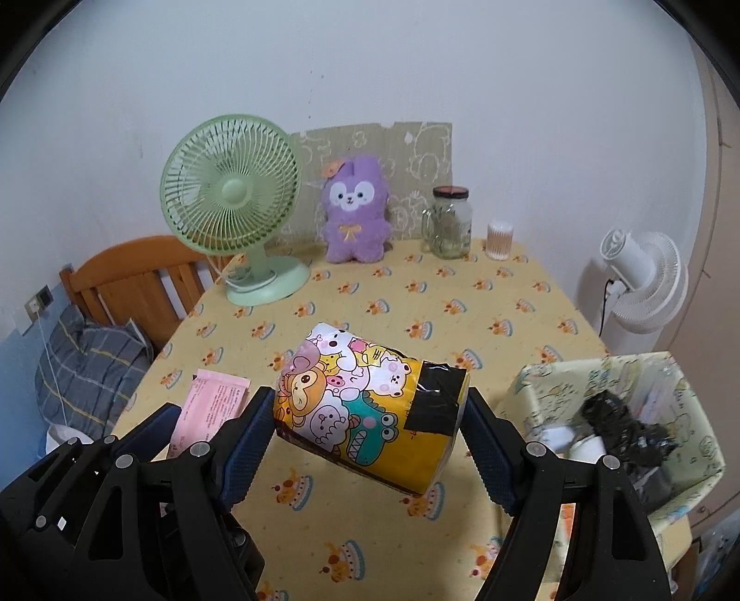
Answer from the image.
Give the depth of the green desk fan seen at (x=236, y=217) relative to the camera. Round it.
36 cm from the camera.

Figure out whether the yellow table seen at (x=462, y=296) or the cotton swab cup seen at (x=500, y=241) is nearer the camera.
Closer: the yellow table

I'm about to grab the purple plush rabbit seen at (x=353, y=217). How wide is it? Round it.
About 12 cm, judging by the image.

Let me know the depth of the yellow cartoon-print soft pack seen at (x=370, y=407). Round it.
It's 10 cm away.

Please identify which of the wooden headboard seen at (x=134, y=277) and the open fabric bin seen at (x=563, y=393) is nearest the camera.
The nearer one is the open fabric bin.

